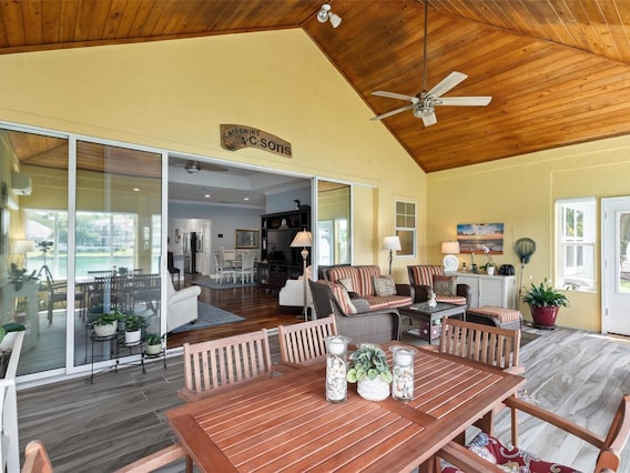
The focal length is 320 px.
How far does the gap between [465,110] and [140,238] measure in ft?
17.5

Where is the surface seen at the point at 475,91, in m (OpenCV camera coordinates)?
(2.52, -2.27, 4.99)

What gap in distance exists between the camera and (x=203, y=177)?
26.7 feet

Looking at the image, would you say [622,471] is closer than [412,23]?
Yes

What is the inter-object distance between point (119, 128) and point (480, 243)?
640 centimetres

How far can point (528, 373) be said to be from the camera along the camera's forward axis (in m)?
3.44

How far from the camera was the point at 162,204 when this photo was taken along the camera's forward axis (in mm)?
3948

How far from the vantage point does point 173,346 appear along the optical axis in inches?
164

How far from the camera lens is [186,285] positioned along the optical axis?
32.0ft

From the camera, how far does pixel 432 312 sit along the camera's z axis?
13.9ft

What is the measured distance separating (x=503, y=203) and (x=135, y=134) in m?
6.25

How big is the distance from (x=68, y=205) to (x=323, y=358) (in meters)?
3.09

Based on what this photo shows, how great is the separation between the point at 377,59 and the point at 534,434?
529cm

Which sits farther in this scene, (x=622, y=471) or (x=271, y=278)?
(x=271, y=278)

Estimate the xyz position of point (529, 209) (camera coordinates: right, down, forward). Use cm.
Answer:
(394, -50, 581)

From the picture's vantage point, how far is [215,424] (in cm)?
124

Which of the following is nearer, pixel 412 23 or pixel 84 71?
pixel 84 71

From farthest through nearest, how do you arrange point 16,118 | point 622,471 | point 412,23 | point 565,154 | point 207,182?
point 207,182 > point 565,154 > point 412,23 > point 16,118 > point 622,471

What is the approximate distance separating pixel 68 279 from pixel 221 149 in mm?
2311

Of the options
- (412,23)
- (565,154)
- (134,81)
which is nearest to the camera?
(134,81)

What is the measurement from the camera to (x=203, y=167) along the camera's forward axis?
7.13 metres

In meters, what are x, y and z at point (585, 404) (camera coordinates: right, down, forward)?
(2.38, 1.48, 2.78)

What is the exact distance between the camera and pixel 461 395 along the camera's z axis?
145cm
